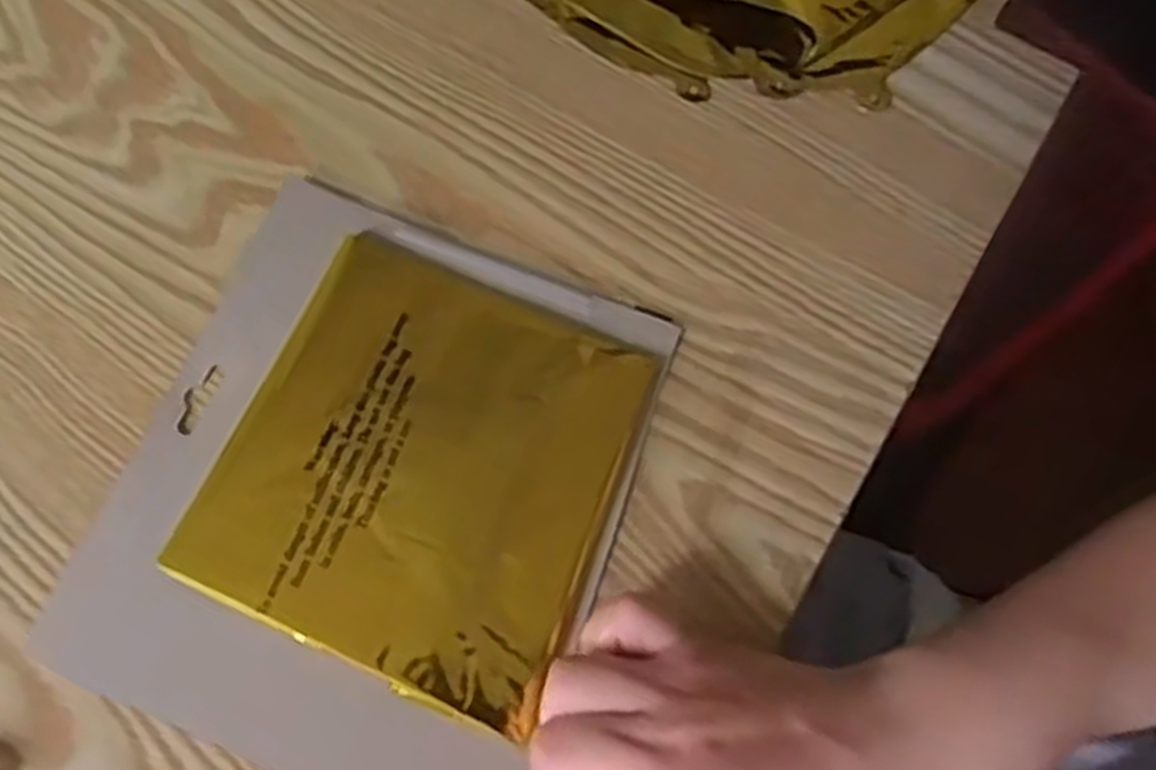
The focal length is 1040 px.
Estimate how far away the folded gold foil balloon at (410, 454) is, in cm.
36.6
